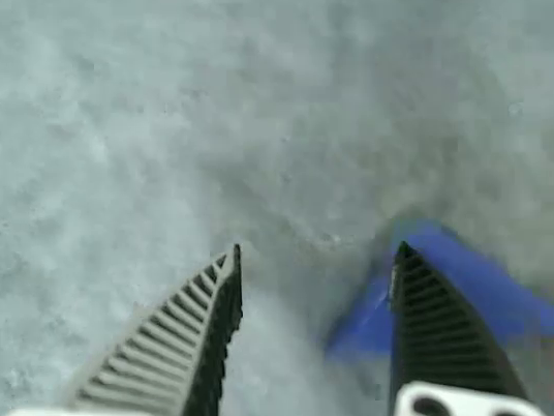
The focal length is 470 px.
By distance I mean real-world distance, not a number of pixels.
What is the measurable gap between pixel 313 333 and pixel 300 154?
52mm

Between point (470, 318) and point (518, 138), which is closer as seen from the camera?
point (470, 318)

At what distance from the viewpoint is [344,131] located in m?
0.132

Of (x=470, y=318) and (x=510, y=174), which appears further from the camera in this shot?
(x=510, y=174)

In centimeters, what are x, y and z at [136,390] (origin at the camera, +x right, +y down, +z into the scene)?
(-2.4, 3.2, 8.3)

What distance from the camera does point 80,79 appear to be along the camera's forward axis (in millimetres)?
133

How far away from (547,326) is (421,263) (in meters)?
0.046

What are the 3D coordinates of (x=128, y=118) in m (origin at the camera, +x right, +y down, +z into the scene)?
(-0.042, -0.025, 0.134)

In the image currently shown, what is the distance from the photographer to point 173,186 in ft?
0.440

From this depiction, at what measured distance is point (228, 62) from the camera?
0.433 ft

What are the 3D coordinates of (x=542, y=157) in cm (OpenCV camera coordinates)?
(7.5, -1.4, 13.0)

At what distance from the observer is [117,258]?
0.136 m

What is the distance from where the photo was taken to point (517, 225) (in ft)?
0.432

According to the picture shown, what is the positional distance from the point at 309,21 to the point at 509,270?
3.57 inches

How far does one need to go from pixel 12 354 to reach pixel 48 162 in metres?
0.056

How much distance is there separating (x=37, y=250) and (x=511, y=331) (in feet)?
0.440

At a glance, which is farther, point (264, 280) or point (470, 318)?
point (264, 280)

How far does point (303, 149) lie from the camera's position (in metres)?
0.132

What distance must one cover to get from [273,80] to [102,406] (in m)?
0.091

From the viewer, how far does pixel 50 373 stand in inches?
5.46

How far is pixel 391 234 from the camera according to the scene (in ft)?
0.436
